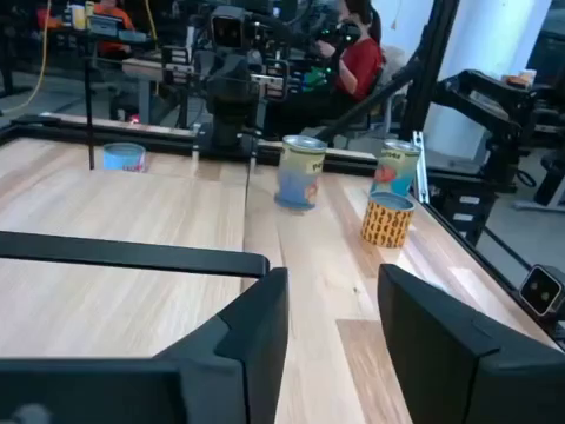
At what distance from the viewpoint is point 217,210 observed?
1.455 feet

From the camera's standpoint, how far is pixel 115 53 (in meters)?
2.890

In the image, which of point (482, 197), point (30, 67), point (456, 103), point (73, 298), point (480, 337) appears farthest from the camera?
point (30, 67)

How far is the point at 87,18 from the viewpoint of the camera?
278.0cm

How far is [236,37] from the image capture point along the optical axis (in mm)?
541

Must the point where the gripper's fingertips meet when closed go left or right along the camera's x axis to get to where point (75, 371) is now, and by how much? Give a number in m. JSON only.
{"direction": "left", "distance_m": 0.033}

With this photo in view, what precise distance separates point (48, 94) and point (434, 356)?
4.043m

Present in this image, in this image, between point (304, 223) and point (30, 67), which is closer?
point (304, 223)

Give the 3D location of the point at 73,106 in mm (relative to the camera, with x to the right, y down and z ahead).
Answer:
(-1704, -861, 3160)

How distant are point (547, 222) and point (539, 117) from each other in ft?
9.260

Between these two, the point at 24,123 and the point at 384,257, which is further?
the point at 24,123

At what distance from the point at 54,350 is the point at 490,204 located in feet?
2.797

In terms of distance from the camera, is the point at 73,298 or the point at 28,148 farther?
the point at 28,148

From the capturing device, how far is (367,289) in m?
0.418

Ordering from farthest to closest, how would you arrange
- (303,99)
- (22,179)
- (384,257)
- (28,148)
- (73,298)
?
(303,99) → (28,148) → (22,179) → (384,257) → (73,298)

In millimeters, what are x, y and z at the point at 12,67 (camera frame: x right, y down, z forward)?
(-2299, -1228, 3307)

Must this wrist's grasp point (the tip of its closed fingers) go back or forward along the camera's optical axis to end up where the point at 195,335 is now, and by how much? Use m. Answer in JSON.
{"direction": "back", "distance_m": 0.042}

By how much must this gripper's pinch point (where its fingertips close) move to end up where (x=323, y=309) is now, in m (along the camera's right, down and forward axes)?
(0.026, 0.076, 0.265)

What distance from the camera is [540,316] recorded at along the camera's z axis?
396 mm

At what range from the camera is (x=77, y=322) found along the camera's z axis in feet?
0.836

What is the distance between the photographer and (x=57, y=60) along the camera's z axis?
11.017ft

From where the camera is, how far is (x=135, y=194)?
0.445 metres

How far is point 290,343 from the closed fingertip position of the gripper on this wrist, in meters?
0.236

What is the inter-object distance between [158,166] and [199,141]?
0.363ft

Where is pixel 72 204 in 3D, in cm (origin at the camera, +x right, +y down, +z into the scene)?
(-23.0, -0.8, 42.3)

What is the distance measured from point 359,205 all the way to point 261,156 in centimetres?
22.4

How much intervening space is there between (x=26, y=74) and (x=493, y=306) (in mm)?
4262
